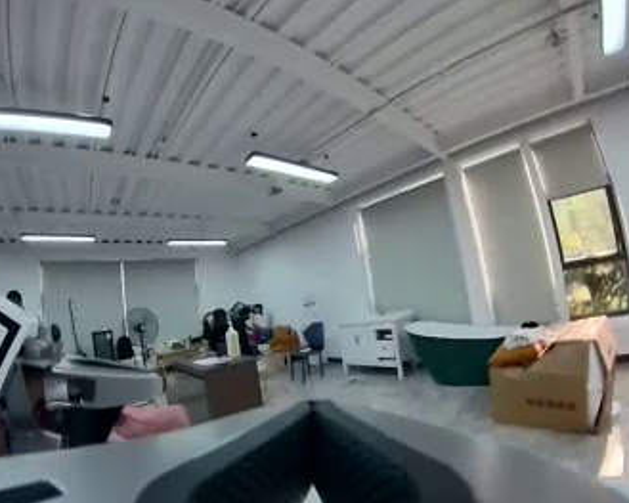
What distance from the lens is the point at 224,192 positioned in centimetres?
420.7

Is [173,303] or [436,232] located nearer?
[436,232]

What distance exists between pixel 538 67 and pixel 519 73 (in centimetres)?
20.2

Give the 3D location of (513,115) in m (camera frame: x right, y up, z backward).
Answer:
(2.251, 1.563, -2.719)

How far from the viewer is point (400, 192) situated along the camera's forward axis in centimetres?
412.9

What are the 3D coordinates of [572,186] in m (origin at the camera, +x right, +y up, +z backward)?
(2.969, 0.773, -2.613)

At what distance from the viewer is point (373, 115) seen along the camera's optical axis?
2.562 metres

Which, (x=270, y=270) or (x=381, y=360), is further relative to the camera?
(x=270, y=270)

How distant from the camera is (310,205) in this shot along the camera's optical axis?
16.621 ft

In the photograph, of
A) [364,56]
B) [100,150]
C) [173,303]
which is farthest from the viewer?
[173,303]

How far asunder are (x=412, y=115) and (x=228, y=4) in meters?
2.208

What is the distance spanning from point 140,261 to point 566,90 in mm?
7106

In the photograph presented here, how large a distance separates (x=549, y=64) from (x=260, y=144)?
313.8 centimetres

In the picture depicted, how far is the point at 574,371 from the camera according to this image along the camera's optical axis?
133.4cm

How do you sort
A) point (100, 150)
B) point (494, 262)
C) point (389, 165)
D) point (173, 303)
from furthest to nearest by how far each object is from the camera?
point (173, 303) > point (389, 165) > point (494, 262) > point (100, 150)

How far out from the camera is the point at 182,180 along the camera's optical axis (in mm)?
3209

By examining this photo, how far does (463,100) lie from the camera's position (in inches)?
105.50

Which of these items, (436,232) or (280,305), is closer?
(436,232)

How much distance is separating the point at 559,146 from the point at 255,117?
3475 mm

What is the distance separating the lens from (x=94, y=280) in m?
4.762

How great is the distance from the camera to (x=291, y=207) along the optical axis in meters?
5.317

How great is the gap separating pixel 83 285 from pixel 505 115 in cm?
719.6

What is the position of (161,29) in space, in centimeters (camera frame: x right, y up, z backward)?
(-99.3, 144.3, -148.4)
